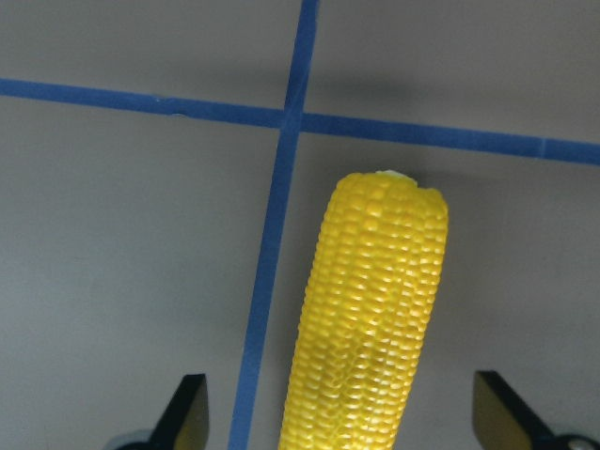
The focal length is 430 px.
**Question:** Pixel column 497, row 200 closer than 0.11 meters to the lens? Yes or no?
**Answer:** no

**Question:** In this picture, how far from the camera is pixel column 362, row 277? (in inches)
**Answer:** About 6.4 inches from the camera.

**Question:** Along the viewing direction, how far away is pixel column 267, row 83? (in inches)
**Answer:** Roughly 8.6 inches.

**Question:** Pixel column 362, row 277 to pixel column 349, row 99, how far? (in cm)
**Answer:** Around 9.4 centimeters.

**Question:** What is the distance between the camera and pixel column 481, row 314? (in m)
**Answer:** 0.196 meters from the camera.

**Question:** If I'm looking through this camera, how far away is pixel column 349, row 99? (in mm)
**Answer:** 211 millimeters.

